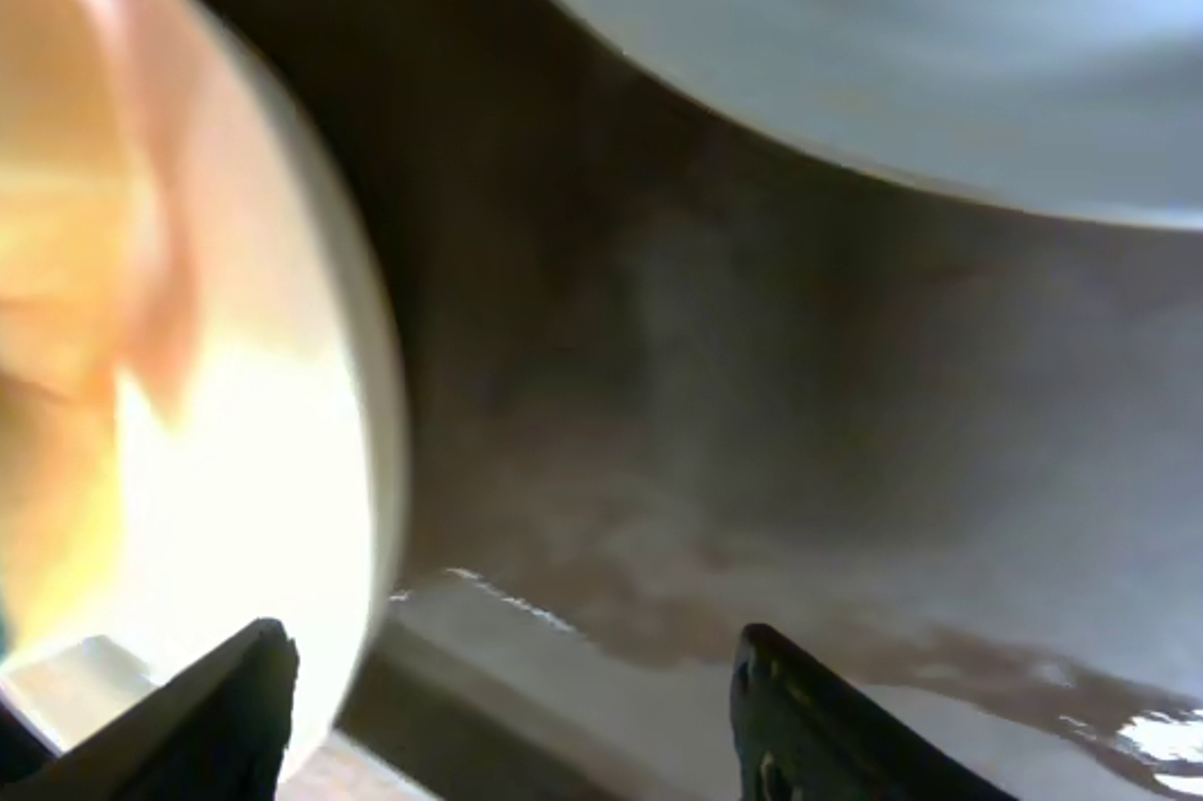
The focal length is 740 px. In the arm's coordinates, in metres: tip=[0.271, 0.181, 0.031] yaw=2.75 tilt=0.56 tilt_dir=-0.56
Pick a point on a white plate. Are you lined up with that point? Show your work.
White plate: pixel (1038, 96)
Going straight down, the gripper lands at: (629, 526)
Error right in the image ≈ 0.044 m
Error up in the image ≈ 0.068 m
Image right, in the arm's axes = (cos(yaw), sin(yaw)) = (cos(2.75), sin(2.75)) = (-0.924, 0.382)
Image up, in the arm's axes = (-sin(yaw), cos(yaw)) = (-0.382, -0.924)
Move = error right · image right + error up · image up = 0.044 · (-0.924, 0.382) + 0.068 · (-0.382, -0.924) = (-0.067, -0.046) m
New position = tip + move = (0.271, 0.181) + (-0.067, -0.046) = (0.204, 0.135) m
Length of the move = √((-0.067)² + (-0.046)²) = 0.081 m
Lined up (within 0.02 m)? 0.081 ≥ 0.02, so no
